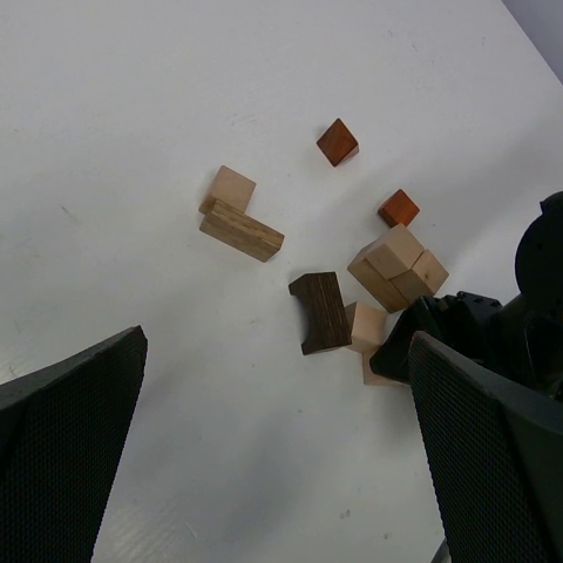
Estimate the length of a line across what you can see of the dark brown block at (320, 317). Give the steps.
Physical span: about 5.9 cm
Endpoints: (309, 273), (328, 348)
Apparent span = sqrt((328 - 309)^2 + (348 - 273)^2) = 77 px
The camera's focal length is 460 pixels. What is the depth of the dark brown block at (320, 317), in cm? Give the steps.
Depth = focal length * physical span / apparent span = 460 * 5.9 / 77 = 35.2 cm
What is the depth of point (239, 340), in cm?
34.6
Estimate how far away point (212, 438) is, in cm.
31.6
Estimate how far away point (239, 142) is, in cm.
40.0
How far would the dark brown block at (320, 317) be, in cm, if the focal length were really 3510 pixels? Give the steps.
Depth = focal length * physical span / apparent span = 3510 * 5.9 / 77 = 268.9 cm
